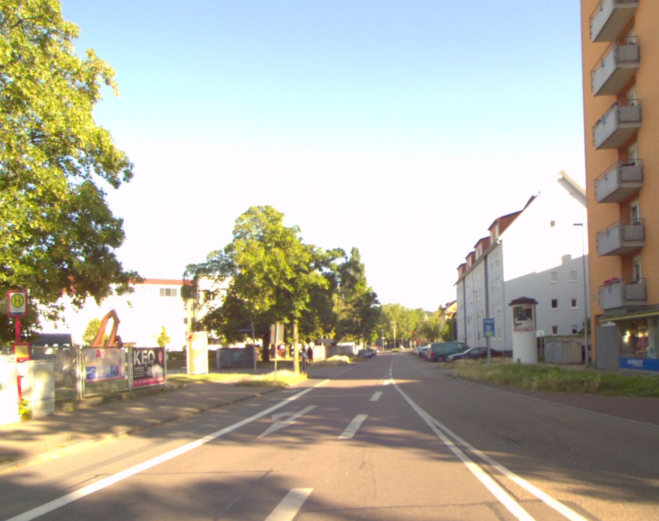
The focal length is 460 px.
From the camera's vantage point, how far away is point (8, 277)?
15.1 m

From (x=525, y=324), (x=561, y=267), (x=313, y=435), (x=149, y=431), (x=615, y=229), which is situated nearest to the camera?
(x=313, y=435)

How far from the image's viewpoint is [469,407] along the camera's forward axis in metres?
12.0

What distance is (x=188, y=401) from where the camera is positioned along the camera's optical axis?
51.2 ft

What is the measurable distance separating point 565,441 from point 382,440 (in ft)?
10.6

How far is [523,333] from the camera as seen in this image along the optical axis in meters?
25.1

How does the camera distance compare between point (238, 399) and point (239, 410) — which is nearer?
point (239, 410)

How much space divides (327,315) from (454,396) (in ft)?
90.5

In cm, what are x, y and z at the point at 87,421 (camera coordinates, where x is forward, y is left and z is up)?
(1170, 615, -411)

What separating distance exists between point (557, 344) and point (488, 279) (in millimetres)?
26008

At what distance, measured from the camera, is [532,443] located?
7.32 meters

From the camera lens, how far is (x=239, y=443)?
847 cm

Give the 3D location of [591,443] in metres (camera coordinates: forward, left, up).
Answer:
(7.25, -4.60, -3.16)

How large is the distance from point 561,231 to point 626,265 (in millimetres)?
25623

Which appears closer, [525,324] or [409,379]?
[409,379]

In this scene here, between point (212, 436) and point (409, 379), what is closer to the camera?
point (212, 436)

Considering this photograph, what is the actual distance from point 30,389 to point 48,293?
2.97 m

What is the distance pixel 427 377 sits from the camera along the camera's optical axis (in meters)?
23.7

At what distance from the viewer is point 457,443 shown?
7.38m

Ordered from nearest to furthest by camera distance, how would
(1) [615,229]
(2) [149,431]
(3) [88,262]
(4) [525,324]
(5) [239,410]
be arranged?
(2) [149,431]
(5) [239,410]
(3) [88,262]
(1) [615,229]
(4) [525,324]

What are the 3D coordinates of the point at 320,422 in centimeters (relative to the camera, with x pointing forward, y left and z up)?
(1053, 24, -386)

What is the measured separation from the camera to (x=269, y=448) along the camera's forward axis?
25.6 ft

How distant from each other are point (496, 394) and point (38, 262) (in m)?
14.4
